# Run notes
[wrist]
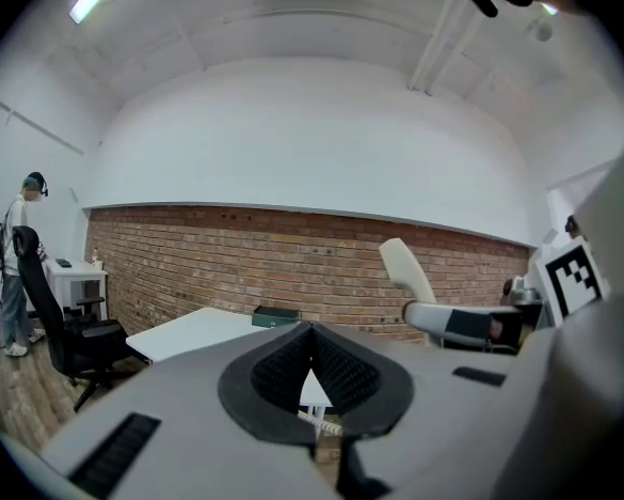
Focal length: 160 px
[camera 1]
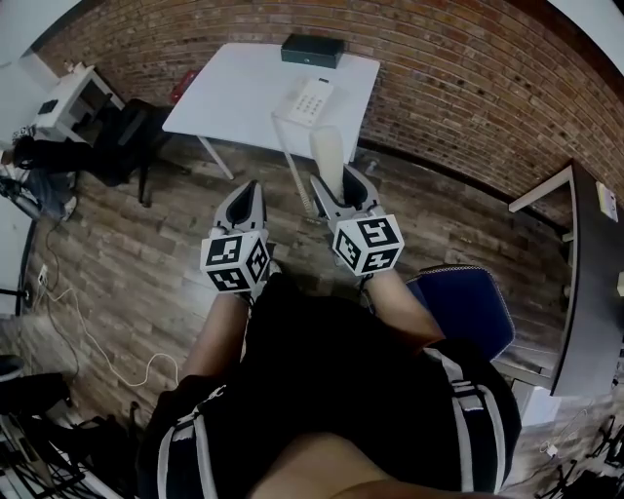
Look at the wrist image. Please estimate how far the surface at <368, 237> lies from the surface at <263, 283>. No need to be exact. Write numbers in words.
Seventy-three centimetres.
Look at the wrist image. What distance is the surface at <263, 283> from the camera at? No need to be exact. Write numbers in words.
Ninety-eight centimetres.
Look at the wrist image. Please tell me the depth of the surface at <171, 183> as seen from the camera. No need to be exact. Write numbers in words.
Eighty-eight centimetres.
